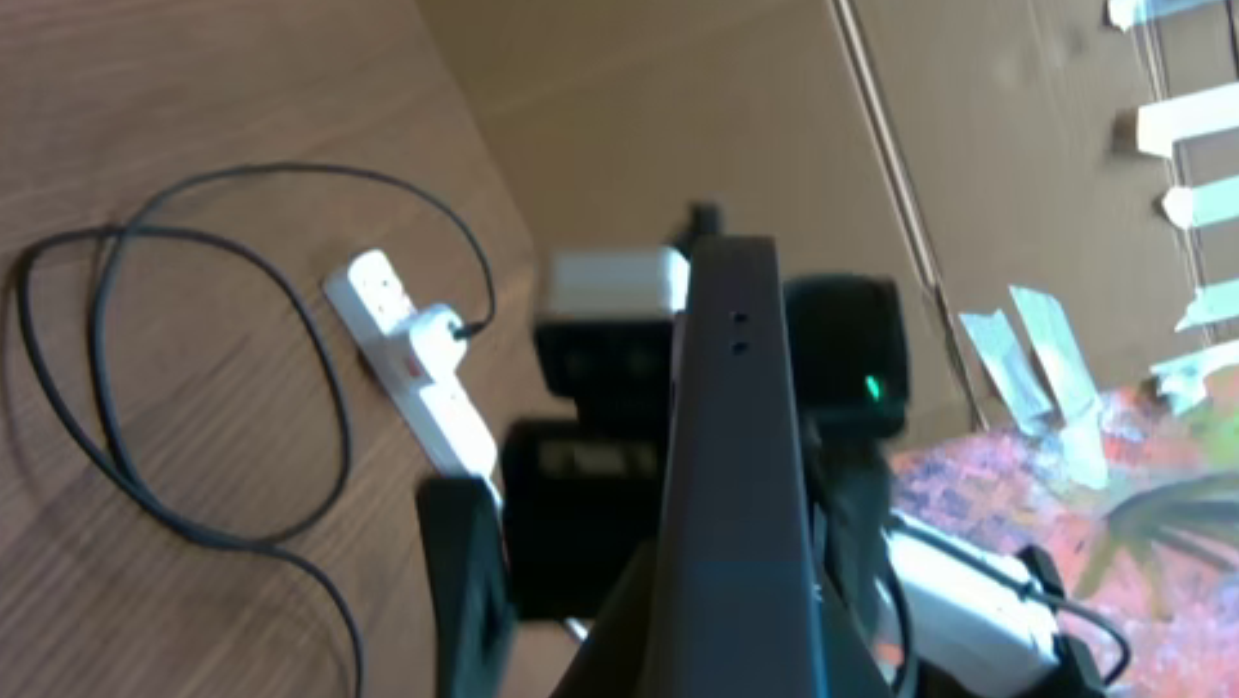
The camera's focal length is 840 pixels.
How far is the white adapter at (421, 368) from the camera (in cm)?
62.5
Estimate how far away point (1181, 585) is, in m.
1.196
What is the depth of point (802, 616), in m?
0.064
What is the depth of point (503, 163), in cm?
99.3
